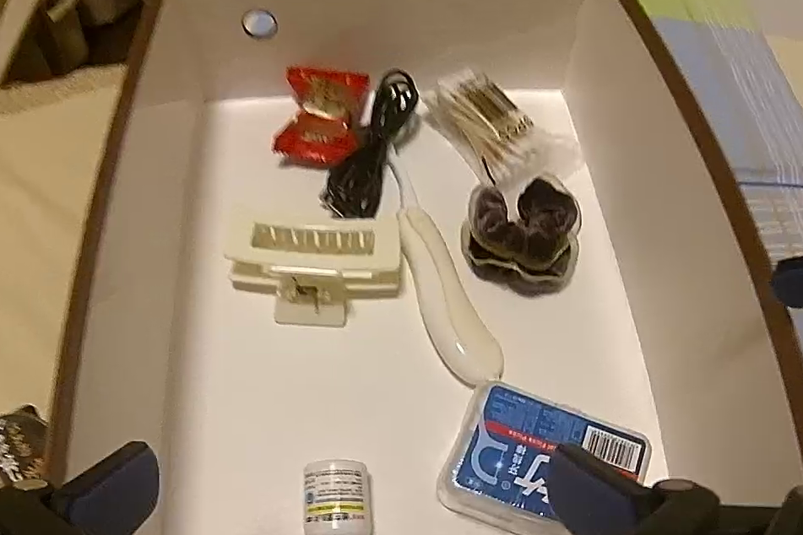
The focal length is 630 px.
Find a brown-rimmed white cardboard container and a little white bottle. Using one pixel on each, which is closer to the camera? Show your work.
Brown-rimmed white cardboard container: at (668, 336), depth ≈ 28.6 cm
Little white bottle: at (339, 523), depth ≈ 26.0 cm
Comparison: 26.0 < 28.6
Closer: little white bottle
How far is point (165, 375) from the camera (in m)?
0.307
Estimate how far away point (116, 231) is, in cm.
24.2
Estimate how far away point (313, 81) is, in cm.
37.9
